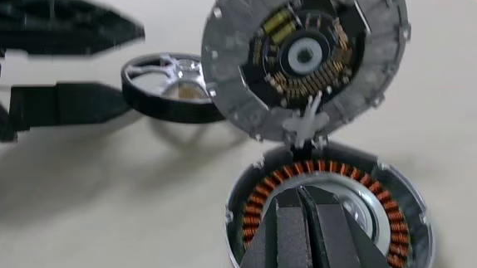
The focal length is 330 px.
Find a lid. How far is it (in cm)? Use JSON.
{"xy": [305, 41], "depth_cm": 13.8}
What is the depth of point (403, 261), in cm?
13.9
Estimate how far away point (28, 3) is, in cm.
14.7
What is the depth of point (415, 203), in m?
0.154
